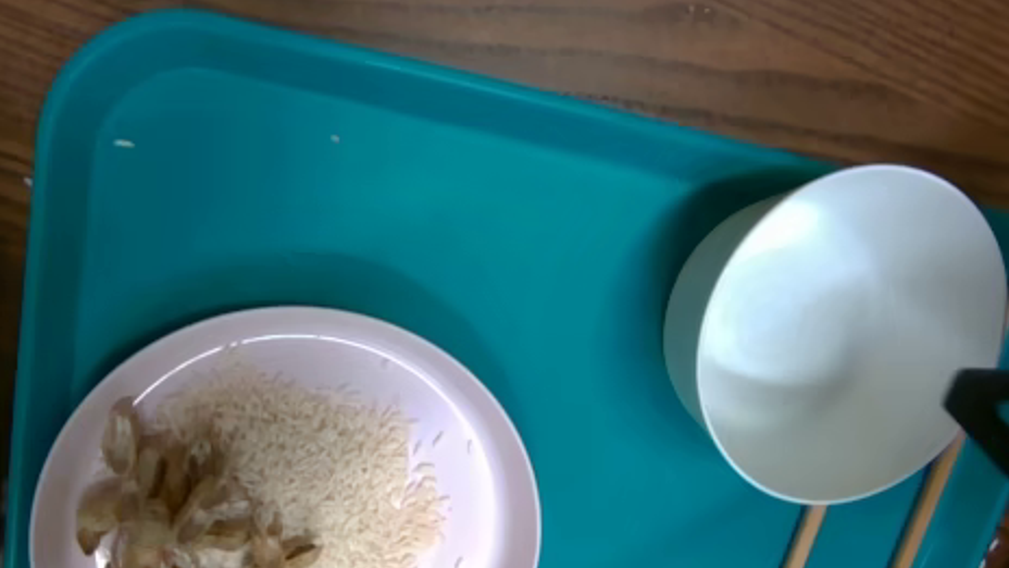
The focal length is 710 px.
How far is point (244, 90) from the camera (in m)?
0.23
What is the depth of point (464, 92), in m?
0.23
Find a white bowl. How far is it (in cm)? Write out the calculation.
Pixel: (838, 305)
Opposite edges: (789, 195), (899, 479)
Apparent size = √((899 − 789)² + (479 − 195)²) = 305 px
Real size ≈ 11.3 cm
Distance = focal length × real size / apparent size = 710 × 11.3 / 305 = 26.3 cm
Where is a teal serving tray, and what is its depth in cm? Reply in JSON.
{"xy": [281, 168], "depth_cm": 24.3}
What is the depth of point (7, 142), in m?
0.23
